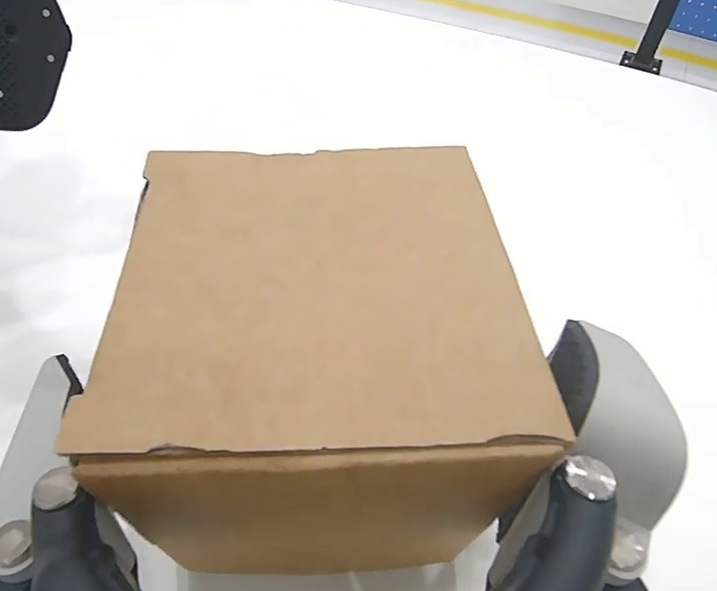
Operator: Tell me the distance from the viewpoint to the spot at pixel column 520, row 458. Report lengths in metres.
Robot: About 0.079 m.
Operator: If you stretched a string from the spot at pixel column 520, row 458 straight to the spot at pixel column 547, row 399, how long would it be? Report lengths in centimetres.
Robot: approx 1.1 cm
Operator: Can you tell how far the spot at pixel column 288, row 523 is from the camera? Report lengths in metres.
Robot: 0.097 m or so.
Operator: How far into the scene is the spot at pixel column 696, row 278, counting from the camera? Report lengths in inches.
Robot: Around 9.0 in.
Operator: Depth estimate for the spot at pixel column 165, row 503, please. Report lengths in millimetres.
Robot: Roughly 84 mm from the viewpoint.
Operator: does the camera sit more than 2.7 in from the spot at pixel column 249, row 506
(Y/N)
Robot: Y
